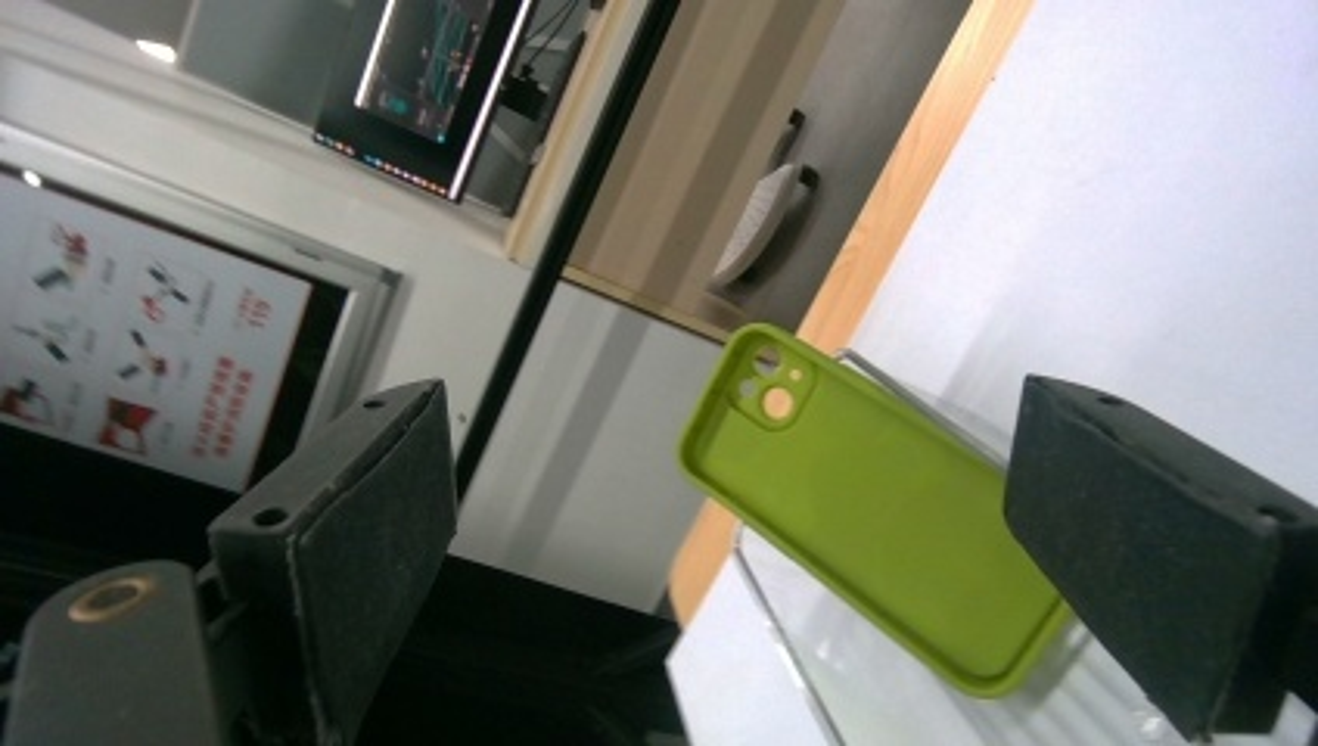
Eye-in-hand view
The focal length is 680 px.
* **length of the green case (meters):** 0.15
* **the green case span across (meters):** 0.07
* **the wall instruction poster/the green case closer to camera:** green case
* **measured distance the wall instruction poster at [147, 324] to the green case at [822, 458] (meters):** 1.39
